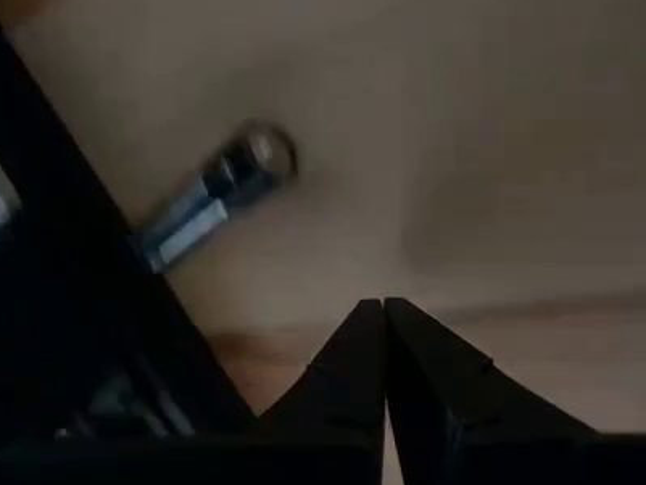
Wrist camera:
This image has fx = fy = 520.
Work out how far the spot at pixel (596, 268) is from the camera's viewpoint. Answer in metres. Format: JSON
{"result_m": 0.096}
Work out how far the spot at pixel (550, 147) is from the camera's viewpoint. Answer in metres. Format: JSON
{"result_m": 0.087}
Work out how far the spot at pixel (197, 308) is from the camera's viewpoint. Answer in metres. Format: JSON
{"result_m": 0.152}
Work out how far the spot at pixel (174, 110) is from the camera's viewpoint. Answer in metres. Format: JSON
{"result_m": 0.114}
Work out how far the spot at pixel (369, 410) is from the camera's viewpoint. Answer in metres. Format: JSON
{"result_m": 0.063}
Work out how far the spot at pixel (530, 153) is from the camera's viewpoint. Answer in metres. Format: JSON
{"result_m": 0.089}
